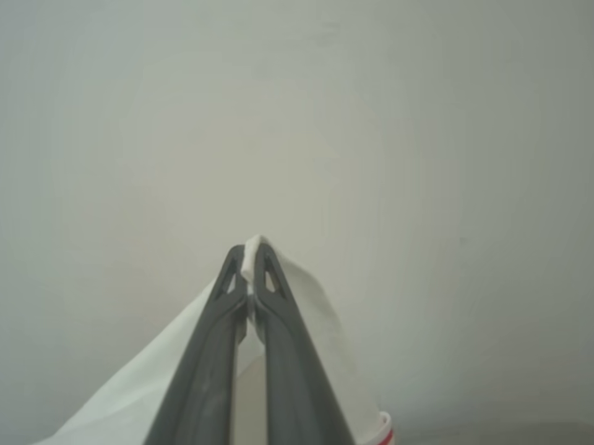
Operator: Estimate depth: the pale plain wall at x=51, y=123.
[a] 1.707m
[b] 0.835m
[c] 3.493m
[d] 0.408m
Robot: d
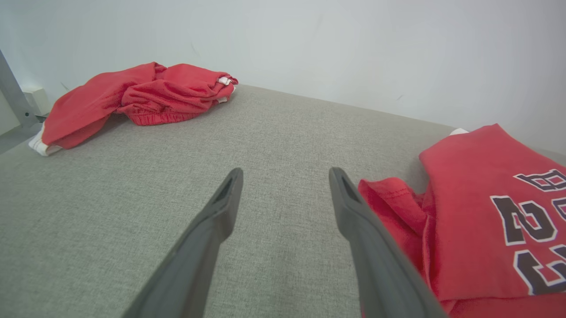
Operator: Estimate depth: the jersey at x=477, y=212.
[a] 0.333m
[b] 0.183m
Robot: b
